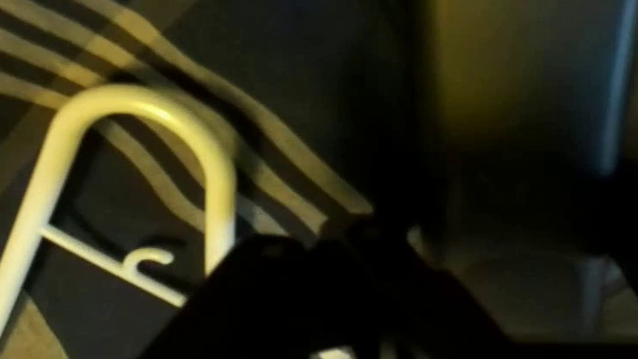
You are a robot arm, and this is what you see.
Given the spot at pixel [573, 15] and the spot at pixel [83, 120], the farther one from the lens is the spot at pixel [83, 120].
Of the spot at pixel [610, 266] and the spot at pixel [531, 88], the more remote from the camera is the spot at pixel [610, 266].
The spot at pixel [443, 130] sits 0.130 metres from the camera.
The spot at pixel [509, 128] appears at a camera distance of 0.127 metres.
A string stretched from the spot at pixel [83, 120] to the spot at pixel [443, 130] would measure 0.081 metres.
